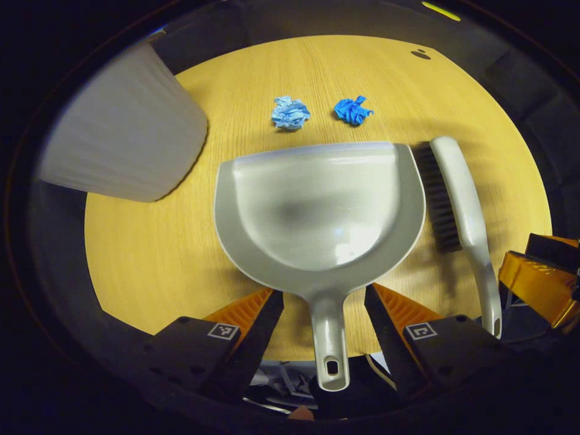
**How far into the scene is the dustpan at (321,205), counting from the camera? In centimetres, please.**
17.9 centimetres

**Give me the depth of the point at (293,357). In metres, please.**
0.176 metres

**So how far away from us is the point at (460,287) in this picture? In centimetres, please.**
14.8 centimetres

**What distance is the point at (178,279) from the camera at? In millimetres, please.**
210 millimetres

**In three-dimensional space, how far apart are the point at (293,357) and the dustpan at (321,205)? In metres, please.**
0.208 metres

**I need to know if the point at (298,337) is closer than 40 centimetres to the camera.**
Yes

